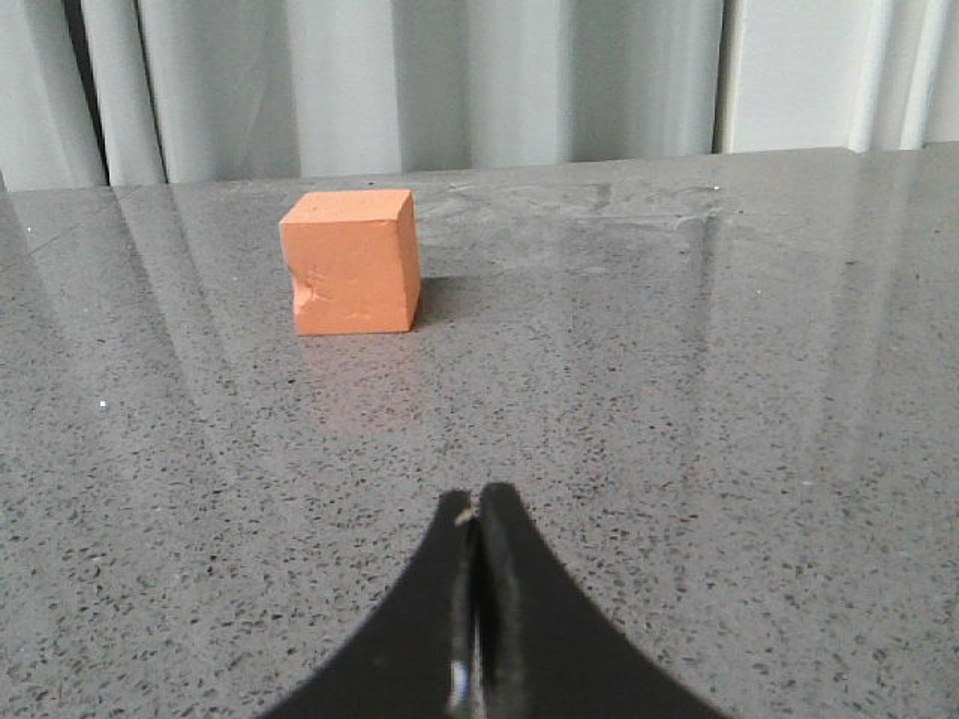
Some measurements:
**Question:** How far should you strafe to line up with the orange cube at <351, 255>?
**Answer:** Taken left-right from the claw, the orange cube at <351, 255> is located 6.7 centimetres to the left.

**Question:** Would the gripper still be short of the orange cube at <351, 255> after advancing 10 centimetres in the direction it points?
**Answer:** yes

